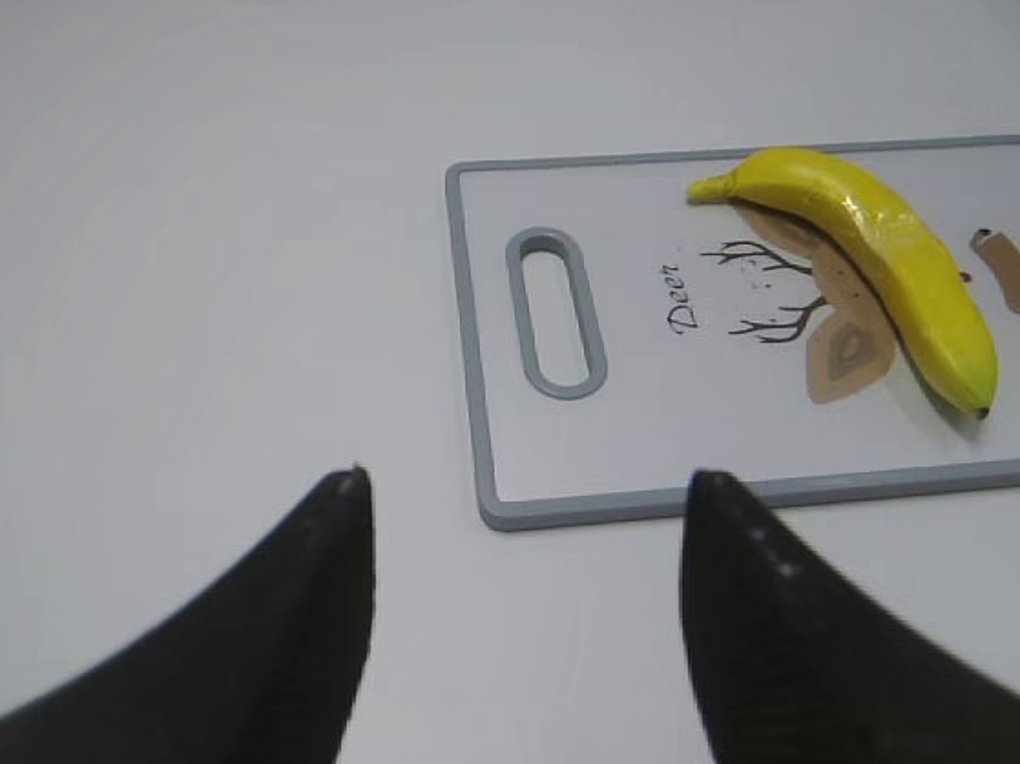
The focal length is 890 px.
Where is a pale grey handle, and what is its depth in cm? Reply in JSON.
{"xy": [535, 239], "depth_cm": 48.6}
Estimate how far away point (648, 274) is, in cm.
47.1
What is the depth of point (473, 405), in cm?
41.6
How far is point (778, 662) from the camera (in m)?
0.08
